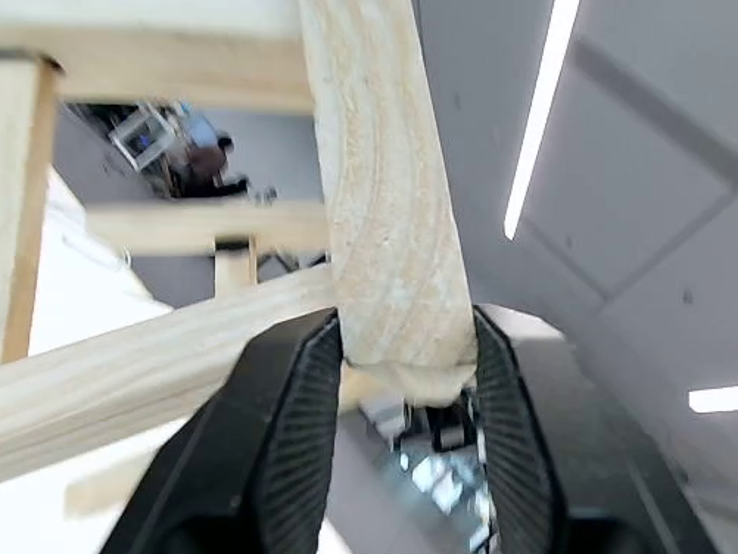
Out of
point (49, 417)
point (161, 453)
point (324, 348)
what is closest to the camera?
point (161, 453)

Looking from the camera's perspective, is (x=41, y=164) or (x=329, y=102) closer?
(x=329, y=102)

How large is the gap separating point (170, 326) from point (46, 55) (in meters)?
0.097

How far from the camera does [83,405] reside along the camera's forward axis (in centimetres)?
10.6

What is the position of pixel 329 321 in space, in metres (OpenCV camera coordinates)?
(-0.008, 0.009, 0.089)

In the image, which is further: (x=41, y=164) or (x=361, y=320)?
(x=41, y=164)

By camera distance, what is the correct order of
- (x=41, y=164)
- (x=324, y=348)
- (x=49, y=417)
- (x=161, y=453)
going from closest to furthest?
(x=161, y=453), (x=324, y=348), (x=49, y=417), (x=41, y=164)

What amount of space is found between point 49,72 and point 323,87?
9.5cm

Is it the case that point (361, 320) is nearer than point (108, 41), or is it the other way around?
point (361, 320)

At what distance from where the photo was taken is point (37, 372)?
0.109m

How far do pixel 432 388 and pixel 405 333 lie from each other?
0.56 inches

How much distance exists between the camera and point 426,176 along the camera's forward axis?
0.333ft

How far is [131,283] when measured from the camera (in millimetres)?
825

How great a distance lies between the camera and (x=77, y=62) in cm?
14.6

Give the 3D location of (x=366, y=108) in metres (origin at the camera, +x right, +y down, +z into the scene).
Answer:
(0.000, -0.040, 0.106)

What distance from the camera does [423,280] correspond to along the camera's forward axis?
0.096 m

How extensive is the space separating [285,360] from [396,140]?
0.058 m

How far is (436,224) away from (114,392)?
83 mm

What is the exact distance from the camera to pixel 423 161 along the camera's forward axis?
0.102 metres

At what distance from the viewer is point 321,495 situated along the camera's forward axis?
7.7 cm

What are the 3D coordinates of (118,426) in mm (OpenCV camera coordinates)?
(-59, 35, 109)

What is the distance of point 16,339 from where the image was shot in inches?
4.86
